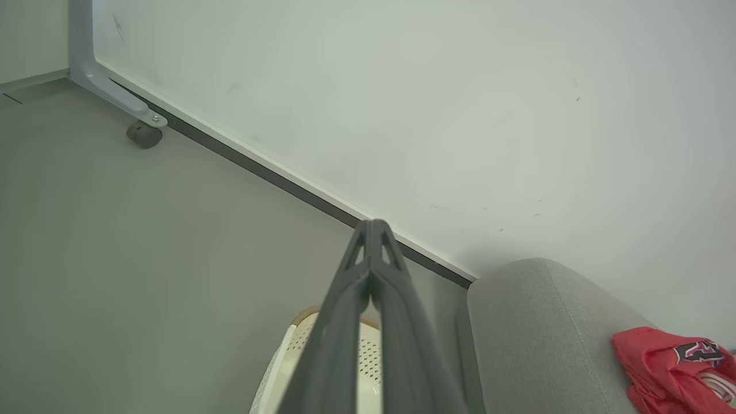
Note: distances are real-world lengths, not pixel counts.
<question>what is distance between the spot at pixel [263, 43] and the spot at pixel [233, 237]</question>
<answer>Best guess: 38.9 cm.</answer>
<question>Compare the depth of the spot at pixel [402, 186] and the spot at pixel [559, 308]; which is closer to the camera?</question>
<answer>The spot at pixel [559, 308] is the nearer one.</answer>
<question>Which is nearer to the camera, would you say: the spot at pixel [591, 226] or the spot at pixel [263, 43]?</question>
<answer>the spot at pixel [263, 43]</answer>
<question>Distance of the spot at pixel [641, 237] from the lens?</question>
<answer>Somewhere near 72.8 cm.</answer>
